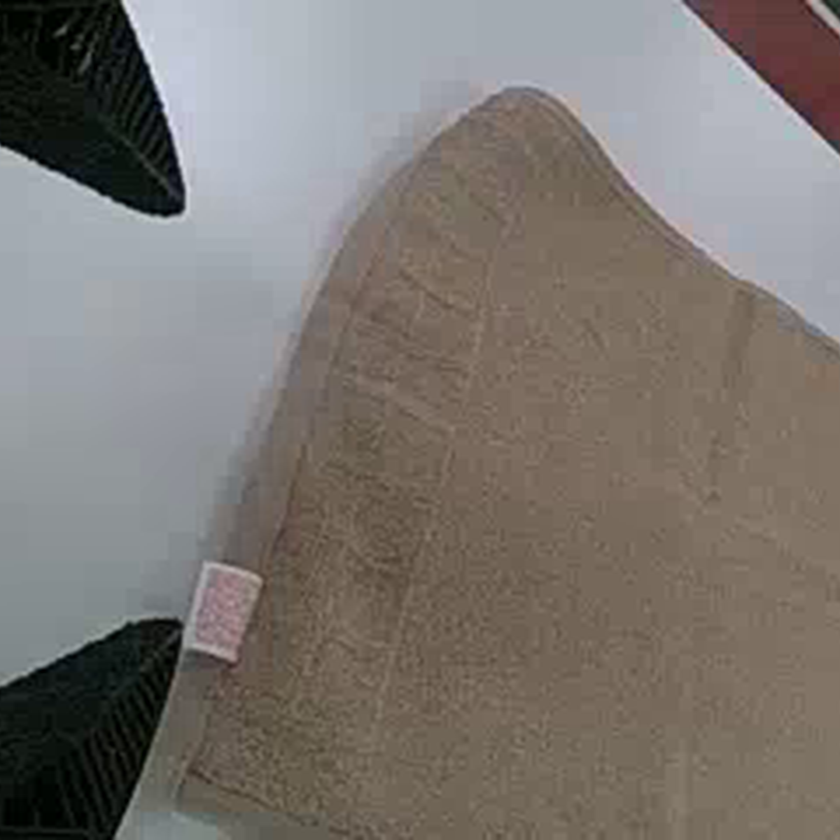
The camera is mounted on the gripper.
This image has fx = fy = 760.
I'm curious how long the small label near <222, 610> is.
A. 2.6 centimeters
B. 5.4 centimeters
A.
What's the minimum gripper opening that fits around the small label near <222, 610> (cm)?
1.8 centimeters.
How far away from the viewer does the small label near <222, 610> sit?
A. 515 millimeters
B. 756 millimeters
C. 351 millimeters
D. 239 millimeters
D.
